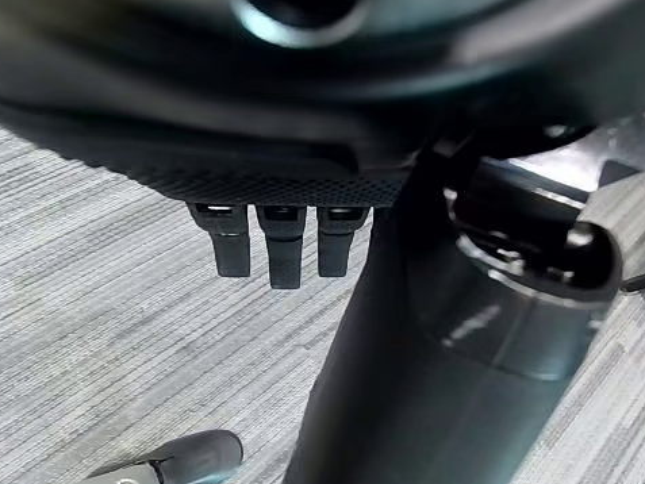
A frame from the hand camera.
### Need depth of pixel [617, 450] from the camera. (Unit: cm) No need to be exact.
72

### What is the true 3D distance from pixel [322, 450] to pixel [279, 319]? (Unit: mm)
529

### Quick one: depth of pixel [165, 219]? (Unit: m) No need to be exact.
0.60

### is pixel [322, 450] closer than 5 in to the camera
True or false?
true

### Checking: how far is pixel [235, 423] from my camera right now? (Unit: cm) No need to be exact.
53

